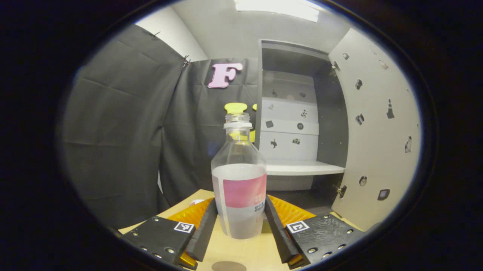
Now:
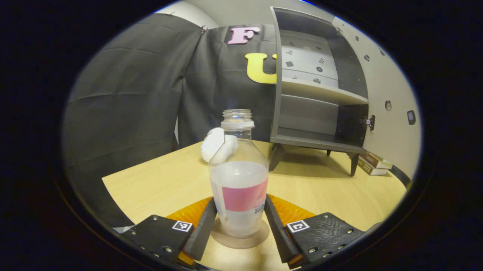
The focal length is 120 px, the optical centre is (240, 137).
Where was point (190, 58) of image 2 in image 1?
[169, 104]
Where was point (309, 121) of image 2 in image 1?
[287, 184]
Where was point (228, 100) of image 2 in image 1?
[207, 157]
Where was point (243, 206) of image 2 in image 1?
moved
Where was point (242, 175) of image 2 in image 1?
moved
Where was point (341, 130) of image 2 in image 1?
[316, 187]
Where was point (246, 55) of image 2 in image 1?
[226, 106]
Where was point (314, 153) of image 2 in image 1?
hidden
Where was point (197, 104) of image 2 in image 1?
[177, 158]
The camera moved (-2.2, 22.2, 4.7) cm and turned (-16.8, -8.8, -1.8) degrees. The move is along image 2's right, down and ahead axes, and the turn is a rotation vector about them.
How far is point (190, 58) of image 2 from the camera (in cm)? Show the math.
Match in image 1: (169, 104)
Lens distortion: too large to triangulate
Depth ≈ 87.1 cm
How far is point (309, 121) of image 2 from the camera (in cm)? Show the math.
Match in image 1: (287, 184)
Lens distortion: too large to triangulate
Depth ≈ 54.3 cm
